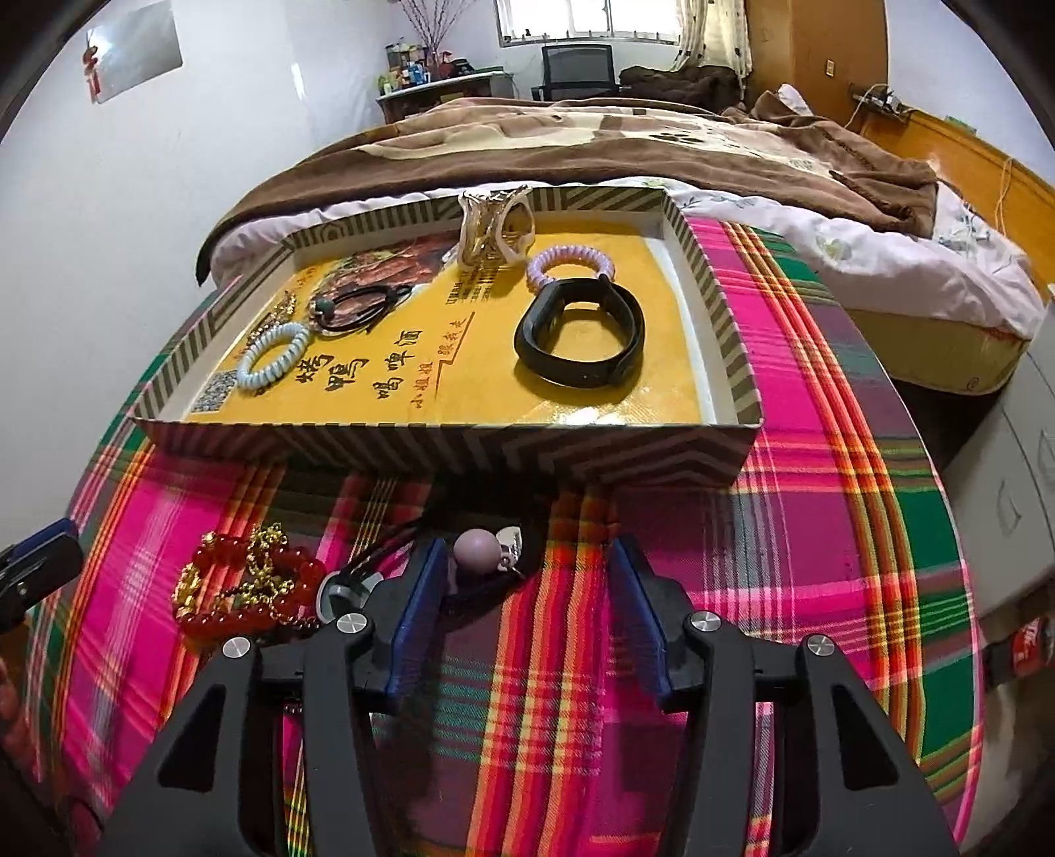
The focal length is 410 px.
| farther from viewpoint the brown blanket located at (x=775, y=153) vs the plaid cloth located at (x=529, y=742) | The brown blanket |
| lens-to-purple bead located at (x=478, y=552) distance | 12.0 centimetres |
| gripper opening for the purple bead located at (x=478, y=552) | 1.5 centimetres |
